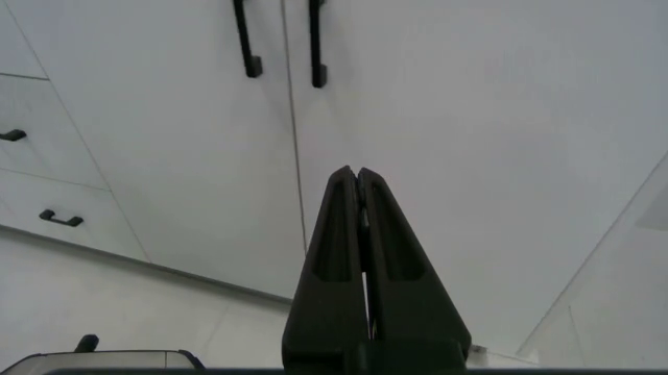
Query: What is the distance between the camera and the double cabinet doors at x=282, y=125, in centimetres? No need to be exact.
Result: 45 cm
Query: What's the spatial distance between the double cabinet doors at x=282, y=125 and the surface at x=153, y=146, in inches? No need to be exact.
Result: 10 in
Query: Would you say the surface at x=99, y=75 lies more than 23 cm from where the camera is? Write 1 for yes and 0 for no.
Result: 1
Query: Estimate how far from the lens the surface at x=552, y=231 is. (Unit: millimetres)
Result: 426 mm
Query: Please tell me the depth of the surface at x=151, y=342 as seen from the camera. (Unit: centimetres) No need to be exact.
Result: 75 cm
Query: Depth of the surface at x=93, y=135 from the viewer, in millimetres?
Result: 572 mm
